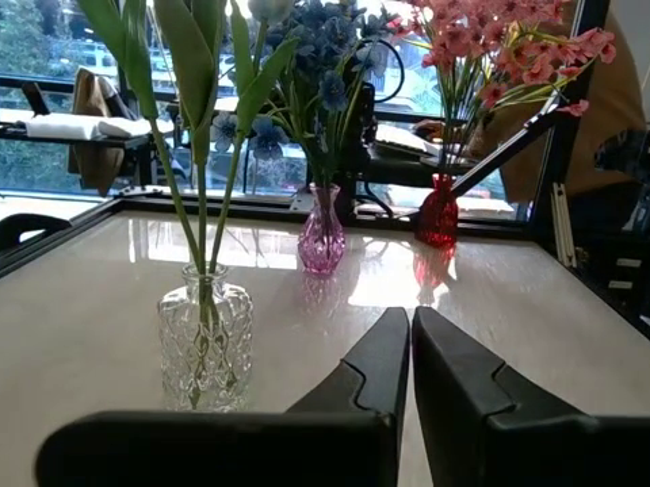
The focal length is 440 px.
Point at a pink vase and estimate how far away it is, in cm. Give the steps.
Position in the image: (320, 238)
Edge pixels: (302, 229), (341, 229)
Apparent size = 341 - 302 = 39 px
Real size ~ 5.1 cm
Depth = focal length * real size / apparent size = 440 * 5.1 / 39 = 57.5 cm
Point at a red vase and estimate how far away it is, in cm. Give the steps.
Position in the image: (438, 215)
Edge pixels: (420, 211), (457, 211)
Apparent size = 457 - 420 = 37 px
Real size ~ 6.2 cm
Depth = focal length * real size / apparent size = 440 * 6.2 / 37 = 73.7 cm
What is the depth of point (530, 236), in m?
0.802
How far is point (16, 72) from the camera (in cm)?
265.4
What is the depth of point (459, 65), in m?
0.575
